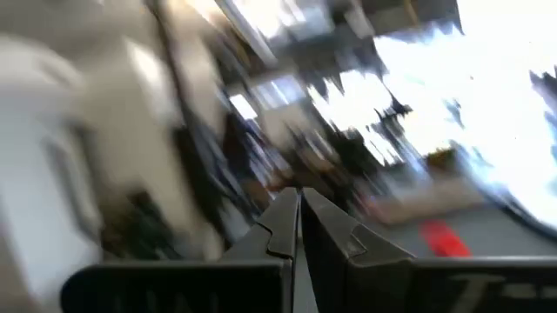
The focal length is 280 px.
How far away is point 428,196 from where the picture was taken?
2.760 ft

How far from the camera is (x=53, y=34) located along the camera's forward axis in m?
1.13

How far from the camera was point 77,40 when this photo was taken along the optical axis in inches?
45.99

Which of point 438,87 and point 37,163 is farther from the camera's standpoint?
point 438,87

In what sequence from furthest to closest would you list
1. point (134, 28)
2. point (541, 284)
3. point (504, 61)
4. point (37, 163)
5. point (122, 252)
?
point (504, 61)
point (134, 28)
point (122, 252)
point (37, 163)
point (541, 284)

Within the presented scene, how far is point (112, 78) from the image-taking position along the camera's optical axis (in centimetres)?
92.0

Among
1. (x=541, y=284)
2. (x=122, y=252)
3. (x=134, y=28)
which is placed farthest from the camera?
(x=134, y=28)

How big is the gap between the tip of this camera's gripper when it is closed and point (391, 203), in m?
0.83

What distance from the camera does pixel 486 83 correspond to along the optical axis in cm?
235.9

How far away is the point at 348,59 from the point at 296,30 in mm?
530

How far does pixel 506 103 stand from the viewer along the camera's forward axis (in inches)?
90.83

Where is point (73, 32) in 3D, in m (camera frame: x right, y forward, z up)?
(-0.852, 1.165, 0.520)

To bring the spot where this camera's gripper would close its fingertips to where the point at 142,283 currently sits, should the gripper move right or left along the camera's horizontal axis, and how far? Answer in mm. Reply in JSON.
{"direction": "left", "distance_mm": 28}

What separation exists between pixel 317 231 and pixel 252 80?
99.37 inches

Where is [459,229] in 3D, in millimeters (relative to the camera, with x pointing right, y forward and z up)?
(396, 621, -158)

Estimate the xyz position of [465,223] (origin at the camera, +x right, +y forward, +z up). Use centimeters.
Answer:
(42.0, 63.9, -14.9)

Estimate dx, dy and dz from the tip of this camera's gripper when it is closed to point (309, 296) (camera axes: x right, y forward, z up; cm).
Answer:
(4.6, 42.7, -24.4)

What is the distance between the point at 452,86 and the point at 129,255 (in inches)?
103.66

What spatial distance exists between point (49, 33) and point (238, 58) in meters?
1.51

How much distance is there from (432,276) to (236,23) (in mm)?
2724

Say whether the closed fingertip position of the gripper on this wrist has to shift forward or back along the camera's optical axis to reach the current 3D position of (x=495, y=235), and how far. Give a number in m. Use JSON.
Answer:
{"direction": "forward", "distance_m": 0.458}

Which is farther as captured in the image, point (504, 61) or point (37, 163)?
point (504, 61)

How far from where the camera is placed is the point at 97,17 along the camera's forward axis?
1221 mm

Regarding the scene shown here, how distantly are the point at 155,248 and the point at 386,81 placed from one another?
2277 millimetres

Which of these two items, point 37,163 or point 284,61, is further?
point 284,61

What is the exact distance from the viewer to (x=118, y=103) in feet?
3.00

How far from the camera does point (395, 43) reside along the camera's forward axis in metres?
2.50
